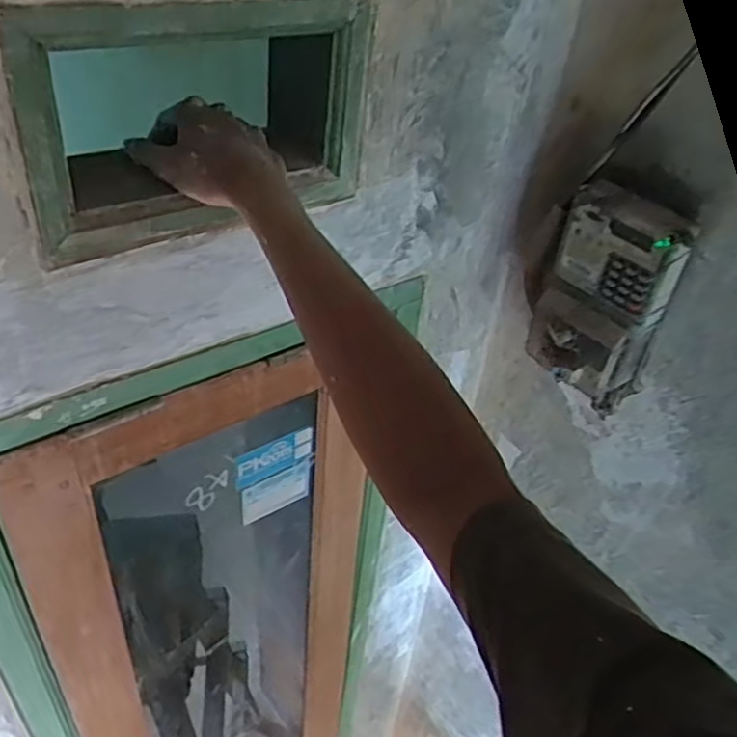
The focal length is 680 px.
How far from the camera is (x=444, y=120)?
586 millimetres

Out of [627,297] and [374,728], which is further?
[374,728]

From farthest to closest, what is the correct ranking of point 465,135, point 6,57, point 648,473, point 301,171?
point 648,473 > point 465,135 > point 301,171 > point 6,57

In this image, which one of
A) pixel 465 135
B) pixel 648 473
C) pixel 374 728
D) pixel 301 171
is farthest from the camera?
pixel 374 728

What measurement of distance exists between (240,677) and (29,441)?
5.507ft

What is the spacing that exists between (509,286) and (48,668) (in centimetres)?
64.0

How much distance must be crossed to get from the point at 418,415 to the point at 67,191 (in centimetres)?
26.5

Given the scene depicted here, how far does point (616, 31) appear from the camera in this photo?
60.1 centimetres

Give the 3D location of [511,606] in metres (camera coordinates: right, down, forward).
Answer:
(0.067, 0.112, 0.318)

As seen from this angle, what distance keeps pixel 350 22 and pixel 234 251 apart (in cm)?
18.9

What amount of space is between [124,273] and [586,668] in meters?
0.390

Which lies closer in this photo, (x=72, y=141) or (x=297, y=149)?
(x=297, y=149)

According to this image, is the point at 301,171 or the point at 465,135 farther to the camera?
the point at 465,135

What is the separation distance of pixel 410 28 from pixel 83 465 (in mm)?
442

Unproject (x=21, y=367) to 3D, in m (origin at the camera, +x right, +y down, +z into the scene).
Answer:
(-0.245, -0.001, 0.478)

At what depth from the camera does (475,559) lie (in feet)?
1.117

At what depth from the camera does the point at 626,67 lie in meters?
0.573

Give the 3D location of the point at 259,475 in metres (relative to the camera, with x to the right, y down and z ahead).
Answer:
(-0.122, 0.119, 0.753)

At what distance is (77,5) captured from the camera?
0.374 m

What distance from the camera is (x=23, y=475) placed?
54.0 centimetres

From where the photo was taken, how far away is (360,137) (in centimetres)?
54.4

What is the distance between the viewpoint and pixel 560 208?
663 millimetres

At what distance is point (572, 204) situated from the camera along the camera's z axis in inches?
25.43
